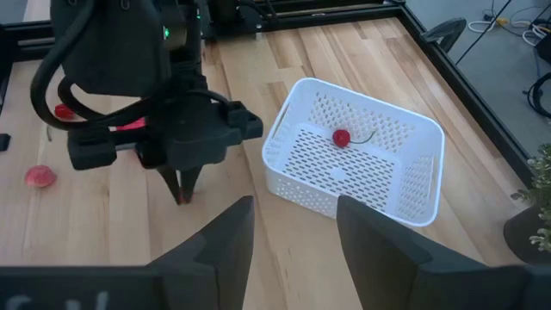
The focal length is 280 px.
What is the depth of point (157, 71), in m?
0.170
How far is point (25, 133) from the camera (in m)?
0.393
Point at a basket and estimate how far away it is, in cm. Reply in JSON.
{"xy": [383, 171], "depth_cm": 39.4}
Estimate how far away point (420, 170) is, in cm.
35.6
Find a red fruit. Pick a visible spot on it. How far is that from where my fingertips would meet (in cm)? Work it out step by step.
Where the fingertips would meet: pixel (300, 204), depth ~ 10.9 cm
Red fruit: pixel (40, 176), depth ~ 34.5 cm
Forward = object depth - fingertip depth = 34.5 - 10.9 = 23.6 cm
Right of the fingertips ~ -30.0 cm
Down from the fingertips ~ 0.6 cm
Straight-line distance = sqrt(forward**2 + right**2 + down**2) = sqrt(23.6**2 + (-30.0)**2 + 0.6**2) = 38.2 cm
